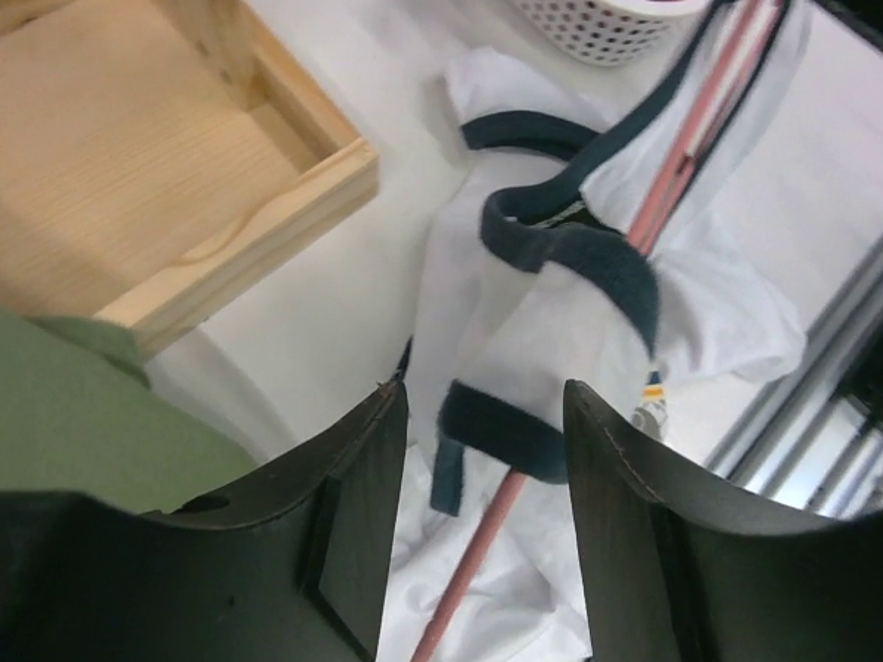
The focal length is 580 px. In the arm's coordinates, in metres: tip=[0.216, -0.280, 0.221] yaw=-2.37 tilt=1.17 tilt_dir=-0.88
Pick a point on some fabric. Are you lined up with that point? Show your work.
Fabric: at (86, 428)
Spot straight below the gripper: (471, 407)
Gap right in the image: about -0.153 m
Gap up in the image: about 0.001 m
Image right, in the arm's axes = (cos(yaw), sin(yaw)) = (cos(-2.37), sin(-2.37)) = (-0.717, -0.697)
Image up, in the arm's axes = (-sin(yaw), cos(yaw)) = (0.697, -0.717)
Move = gap right * image right + gap up * image up = -0.153 * (-0.717, -0.697) + 0.001 * (0.697, -0.717) = (0.110, 0.106) m
New position = tip + move = (0.216, -0.280) + (0.110, 0.106) = (0.326, -0.174) m
Distance to move = sqrt(0.110^2 + 0.106^2) = 0.153 m
Lined up (within 0.02 m)? 0.153 >= 0.02, so no
